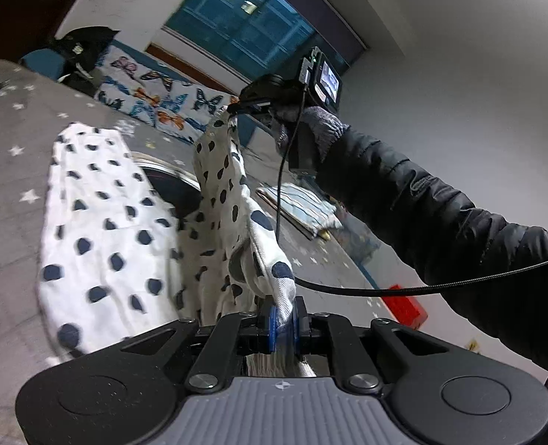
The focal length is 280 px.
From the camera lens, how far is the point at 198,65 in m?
2.24

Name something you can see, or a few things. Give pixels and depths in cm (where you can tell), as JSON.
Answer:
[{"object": "grey star-patterned table", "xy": [12, 168]}, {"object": "red box", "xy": [404, 304], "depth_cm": 147.4}]

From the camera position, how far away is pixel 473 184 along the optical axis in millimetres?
1622

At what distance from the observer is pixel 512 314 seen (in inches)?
7.51

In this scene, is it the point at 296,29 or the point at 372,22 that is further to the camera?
the point at 296,29

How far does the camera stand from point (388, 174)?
12.00 inches

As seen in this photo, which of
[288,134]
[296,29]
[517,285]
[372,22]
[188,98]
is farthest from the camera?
[296,29]

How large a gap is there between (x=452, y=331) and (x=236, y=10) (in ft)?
11.00

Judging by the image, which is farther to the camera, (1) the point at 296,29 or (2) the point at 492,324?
(1) the point at 296,29

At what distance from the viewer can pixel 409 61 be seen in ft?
7.51

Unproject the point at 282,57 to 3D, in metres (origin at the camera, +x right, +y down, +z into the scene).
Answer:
(0.077, -1.840, 2.669)

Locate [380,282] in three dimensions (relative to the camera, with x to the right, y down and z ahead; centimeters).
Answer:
(81.0, 45.4, 196.5)

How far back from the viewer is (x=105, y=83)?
4.381 feet

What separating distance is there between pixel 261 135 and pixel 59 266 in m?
2.19

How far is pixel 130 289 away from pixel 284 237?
41.8 cm

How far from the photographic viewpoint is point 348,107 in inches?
108.31

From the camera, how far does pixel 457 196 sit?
0.27m

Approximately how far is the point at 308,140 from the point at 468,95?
7.725 feet
